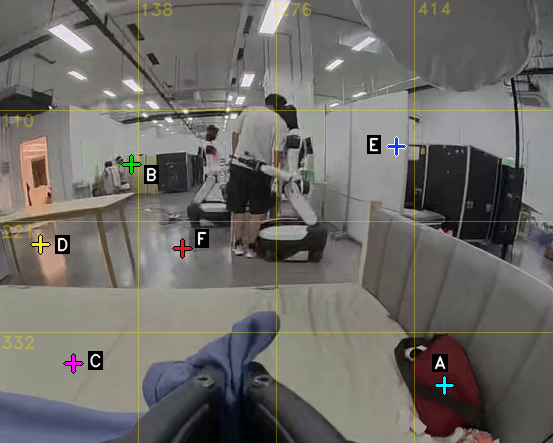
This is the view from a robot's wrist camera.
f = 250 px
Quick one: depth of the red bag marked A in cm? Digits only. 41
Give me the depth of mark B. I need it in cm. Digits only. 672
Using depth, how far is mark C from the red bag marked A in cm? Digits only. 97
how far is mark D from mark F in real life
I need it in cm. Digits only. 283
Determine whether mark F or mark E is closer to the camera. mark E
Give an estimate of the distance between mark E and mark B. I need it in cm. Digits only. 708
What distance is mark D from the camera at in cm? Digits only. 301
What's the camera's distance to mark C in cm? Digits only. 49
